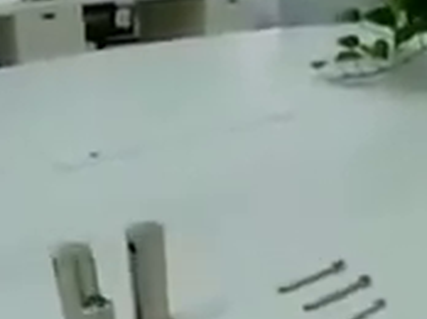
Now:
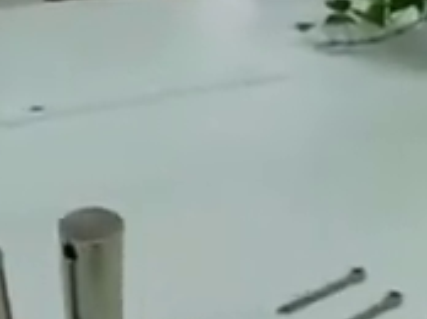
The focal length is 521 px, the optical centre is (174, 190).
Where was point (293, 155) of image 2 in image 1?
[300, 180]
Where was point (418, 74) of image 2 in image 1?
[422, 99]
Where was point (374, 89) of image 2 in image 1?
[378, 117]
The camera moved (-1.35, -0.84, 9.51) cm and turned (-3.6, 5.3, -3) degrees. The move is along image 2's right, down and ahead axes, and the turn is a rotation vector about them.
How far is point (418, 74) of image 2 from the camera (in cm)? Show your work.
In image 1: (422, 99)
Lens distortion: too large to triangulate
Depth by eye ≈ 60.3 cm
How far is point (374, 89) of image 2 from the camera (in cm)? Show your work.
In image 1: (378, 117)
Lens distortion: too large to triangulate
Depth by eye ≈ 52.1 cm
